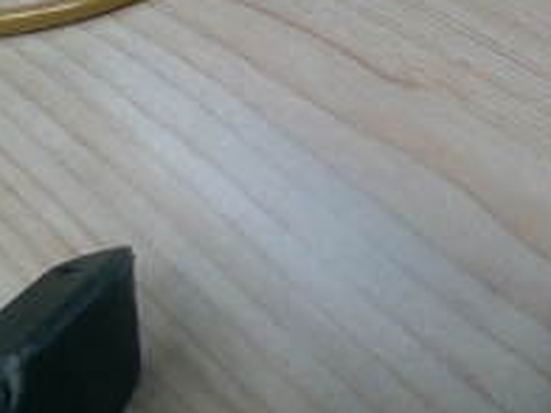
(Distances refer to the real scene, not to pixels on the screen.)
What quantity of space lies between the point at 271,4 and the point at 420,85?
0.043 meters

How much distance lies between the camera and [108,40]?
14.7 cm

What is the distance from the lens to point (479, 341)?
0.103m

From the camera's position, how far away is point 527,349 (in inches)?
4.01

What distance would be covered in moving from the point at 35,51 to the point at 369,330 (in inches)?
3.90

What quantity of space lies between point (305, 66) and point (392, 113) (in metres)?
0.023

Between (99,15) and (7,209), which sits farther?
(99,15)

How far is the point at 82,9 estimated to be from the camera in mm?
149

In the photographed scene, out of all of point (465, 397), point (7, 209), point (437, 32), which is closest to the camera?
point (465, 397)

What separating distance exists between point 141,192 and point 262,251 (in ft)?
0.091

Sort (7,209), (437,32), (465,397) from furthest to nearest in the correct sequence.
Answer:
(437,32), (7,209), (465,397)

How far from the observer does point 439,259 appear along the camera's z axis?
0.113m

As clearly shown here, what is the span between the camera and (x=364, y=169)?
0.408 feet

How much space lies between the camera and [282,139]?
130 mm

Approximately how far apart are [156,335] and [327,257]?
0.112 feet

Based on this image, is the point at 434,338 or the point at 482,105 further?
the point at 482,105

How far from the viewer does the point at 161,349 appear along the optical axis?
10.7 cm

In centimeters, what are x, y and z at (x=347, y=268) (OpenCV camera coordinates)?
(1.4, 1.2, 11.3)

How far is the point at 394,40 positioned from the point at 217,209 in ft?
0.194

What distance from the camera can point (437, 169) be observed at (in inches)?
4.87

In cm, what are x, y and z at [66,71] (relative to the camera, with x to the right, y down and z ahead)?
(-4.6, -3.0, 14.3)

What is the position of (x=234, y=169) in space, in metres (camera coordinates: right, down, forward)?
(-0.008, -0.007, 0.127)

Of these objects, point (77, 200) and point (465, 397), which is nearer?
point (465, 397)
